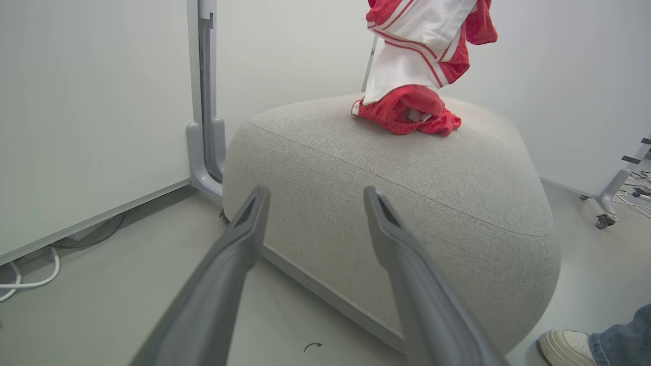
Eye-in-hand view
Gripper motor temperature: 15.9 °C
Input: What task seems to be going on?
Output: A gripper seems to be about to handle some clothing or cloth.
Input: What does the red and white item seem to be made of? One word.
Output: Fabric
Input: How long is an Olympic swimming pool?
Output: An Olympic swimming pool is 50 metres long.
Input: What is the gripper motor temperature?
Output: 15.9 °C
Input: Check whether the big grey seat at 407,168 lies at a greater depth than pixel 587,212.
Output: no
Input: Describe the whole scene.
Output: Two grey gripper fingers point toward a large, rounded, light grey seat with red and white cloth on top. White panels on wheeled metal stands are around it, and white cables lie on the pale floor at the left. Part of a person's shoe and jeans shows at the lower right.
